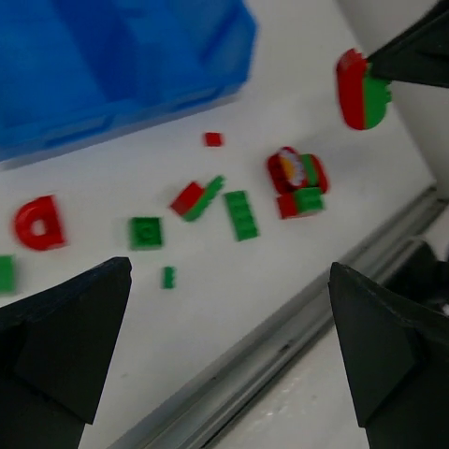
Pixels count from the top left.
If the green square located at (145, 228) were reflected across the gripper in the camera view, which side of the gripper would it end up on, left or right?
Answer:
right
Suppose a hand presses on the camera-view right side of the green square and shoves it sideways; will the green square go away from the gripper or toward the gripper?
Answer:
away from the gripper
